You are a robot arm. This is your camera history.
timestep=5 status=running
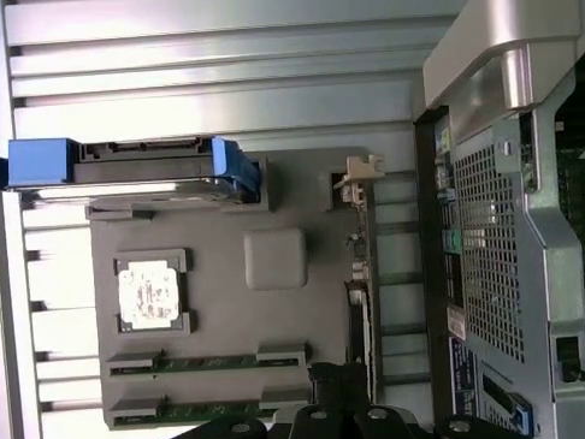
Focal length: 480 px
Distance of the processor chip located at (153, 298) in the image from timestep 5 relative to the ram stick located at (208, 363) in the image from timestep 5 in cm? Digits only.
6.4
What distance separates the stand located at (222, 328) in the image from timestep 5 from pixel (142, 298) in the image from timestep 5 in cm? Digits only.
6.3
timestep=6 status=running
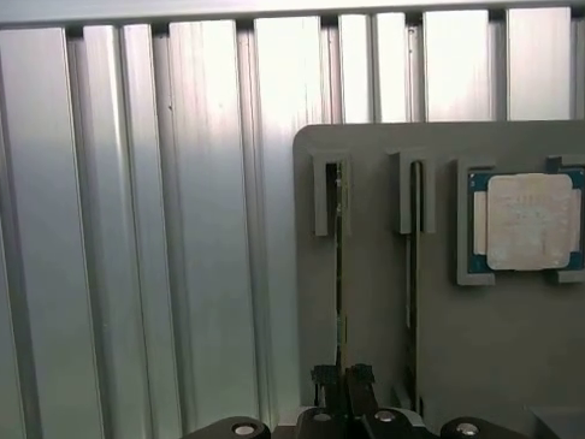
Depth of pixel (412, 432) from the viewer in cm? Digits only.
9.8
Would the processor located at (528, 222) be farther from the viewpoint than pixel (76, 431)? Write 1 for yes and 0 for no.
0
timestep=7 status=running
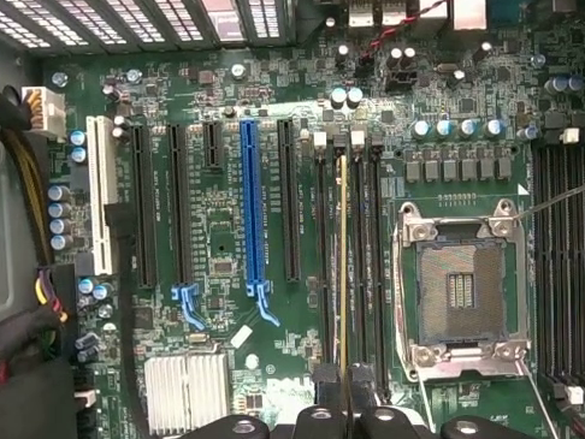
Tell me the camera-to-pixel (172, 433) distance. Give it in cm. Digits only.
26.5
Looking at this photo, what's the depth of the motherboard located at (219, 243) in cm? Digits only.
27.1
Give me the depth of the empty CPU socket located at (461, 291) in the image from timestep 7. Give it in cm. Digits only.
26.5
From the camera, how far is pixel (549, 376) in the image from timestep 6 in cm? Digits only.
22.4
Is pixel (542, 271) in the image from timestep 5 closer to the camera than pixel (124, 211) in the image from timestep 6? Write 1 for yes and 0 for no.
1
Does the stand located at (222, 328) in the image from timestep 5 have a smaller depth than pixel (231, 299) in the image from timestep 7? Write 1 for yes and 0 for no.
0
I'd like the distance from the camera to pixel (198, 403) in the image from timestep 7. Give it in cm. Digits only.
26.4
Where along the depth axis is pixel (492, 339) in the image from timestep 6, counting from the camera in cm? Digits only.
22.3
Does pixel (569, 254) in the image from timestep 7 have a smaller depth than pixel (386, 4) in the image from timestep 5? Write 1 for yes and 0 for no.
1
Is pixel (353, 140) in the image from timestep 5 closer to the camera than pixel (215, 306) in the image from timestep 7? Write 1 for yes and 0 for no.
0
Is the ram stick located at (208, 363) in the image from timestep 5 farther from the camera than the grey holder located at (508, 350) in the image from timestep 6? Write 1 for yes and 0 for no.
1
